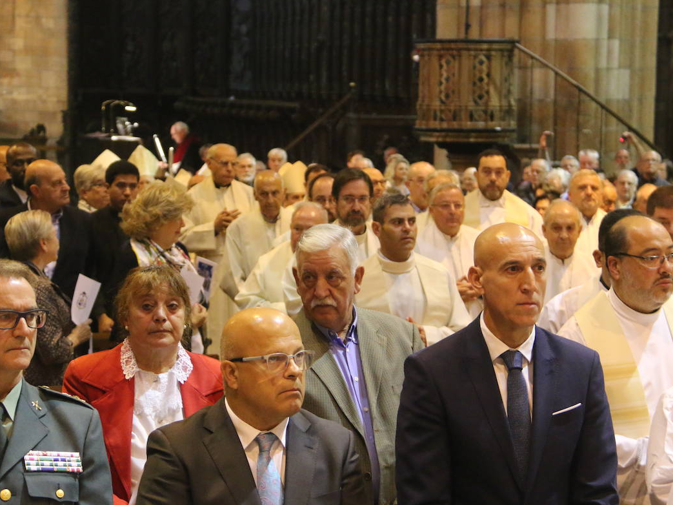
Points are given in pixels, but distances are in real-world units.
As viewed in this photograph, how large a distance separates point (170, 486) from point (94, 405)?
2.87ft

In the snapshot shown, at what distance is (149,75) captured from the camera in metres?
26.0

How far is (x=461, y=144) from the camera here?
1337cm

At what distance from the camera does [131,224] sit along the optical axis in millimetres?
6291

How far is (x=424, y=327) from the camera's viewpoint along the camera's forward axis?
565 cm

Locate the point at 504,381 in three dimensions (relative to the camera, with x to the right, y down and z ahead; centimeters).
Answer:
(51, 39, 362)

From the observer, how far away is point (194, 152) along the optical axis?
2365 centimetres

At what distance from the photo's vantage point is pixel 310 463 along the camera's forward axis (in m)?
3.44

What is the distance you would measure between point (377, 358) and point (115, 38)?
882 inches

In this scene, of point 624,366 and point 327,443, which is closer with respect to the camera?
point 327,443

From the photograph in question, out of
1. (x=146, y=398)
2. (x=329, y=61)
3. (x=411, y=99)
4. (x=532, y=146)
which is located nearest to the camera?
(x=146, y=398)

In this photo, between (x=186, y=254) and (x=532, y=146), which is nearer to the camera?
(x=186, y=254)

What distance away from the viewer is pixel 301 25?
74.5 feet

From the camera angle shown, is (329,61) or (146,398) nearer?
(146,398)

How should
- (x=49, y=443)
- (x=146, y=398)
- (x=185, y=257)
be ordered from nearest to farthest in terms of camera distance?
(x=49, y=443) < (x=146, y=398) < (x=185, y=257)

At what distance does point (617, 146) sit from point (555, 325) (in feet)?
30.2

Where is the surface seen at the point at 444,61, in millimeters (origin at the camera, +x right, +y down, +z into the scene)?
(1177, -2071, 12950)

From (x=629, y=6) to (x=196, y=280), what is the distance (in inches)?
395

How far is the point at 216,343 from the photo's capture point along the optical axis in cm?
850

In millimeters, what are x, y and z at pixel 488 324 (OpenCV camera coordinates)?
(469, 222, 3688)

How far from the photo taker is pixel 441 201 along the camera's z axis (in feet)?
25.3

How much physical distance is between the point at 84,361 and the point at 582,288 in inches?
102

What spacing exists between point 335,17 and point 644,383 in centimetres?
1713
